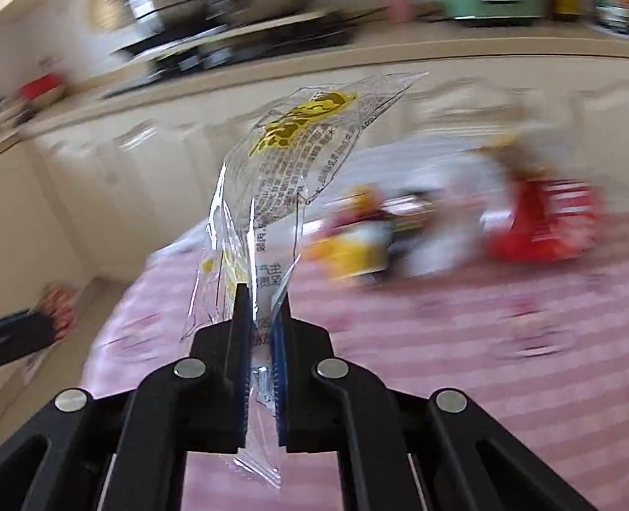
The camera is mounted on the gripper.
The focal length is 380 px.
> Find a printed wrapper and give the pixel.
[288, 188]
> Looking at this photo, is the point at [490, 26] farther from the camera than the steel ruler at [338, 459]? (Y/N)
I'd need a view that shows the steel ruler, and this one doesn't.
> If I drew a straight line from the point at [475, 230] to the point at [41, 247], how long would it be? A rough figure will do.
Roughly 143cm in a straight line.
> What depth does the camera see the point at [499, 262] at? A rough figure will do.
Its depth is about 29cm.
